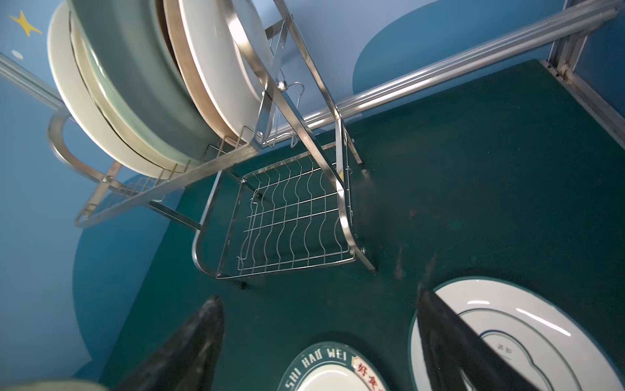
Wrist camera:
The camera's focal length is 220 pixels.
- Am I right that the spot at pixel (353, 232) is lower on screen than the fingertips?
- No.
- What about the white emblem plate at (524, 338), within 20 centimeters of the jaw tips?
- no
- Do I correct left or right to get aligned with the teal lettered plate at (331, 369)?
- Going by the photo, right.
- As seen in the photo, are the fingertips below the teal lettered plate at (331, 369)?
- No.
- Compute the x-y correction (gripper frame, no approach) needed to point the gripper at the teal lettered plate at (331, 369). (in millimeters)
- Shift 28 millimeters right and 313 millimeters down.
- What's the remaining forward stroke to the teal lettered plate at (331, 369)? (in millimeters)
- About 118 millimeters.
